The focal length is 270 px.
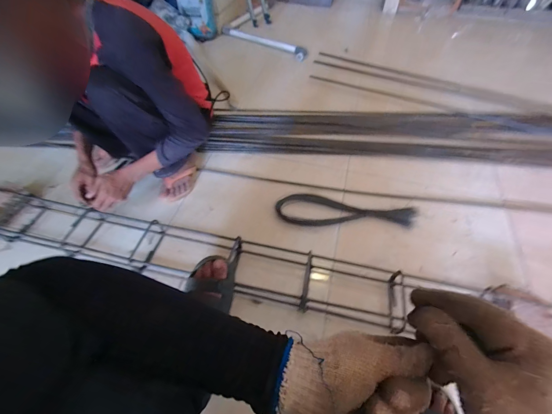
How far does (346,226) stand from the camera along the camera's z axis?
840 millimetres

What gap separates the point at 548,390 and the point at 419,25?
2.481 meters

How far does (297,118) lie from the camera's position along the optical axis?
1.182m

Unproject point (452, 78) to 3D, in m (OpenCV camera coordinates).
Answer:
(0.914, -0.664, 1.424)

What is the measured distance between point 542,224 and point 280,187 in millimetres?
824

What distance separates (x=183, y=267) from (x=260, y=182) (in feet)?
1.217

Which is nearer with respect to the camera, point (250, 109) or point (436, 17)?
point (250, 109)

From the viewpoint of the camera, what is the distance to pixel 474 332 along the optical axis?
8.73 inches

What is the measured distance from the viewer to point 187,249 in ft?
2.563

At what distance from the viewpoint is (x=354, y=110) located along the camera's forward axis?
1.225m

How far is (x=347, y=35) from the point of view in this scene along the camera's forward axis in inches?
81.33

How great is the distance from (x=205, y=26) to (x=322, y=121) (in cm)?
108.0

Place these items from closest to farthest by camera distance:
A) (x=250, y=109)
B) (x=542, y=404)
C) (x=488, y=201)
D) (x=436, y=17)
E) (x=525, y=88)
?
1. (x=542, y=404)
2. (x=488, y=201)
3. (x=250, y=109)
4. (x=525, y=88)
5. (x=436, y=17)

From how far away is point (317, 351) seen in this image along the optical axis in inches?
9.36

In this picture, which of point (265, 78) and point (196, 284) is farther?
point (265, 78)

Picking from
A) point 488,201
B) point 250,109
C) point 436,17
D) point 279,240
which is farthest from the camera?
point 436,17

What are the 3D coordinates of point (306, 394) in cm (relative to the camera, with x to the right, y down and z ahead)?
(2.5, 15.4, 22.5)

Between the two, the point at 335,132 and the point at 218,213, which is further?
the point at 335,132

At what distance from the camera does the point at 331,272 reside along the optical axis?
0.744 m

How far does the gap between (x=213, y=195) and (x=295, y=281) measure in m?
0.391

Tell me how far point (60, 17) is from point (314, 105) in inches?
39.03

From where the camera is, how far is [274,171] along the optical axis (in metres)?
0.983

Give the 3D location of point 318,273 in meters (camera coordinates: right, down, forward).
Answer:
(0.114, 0.179, 0.739)
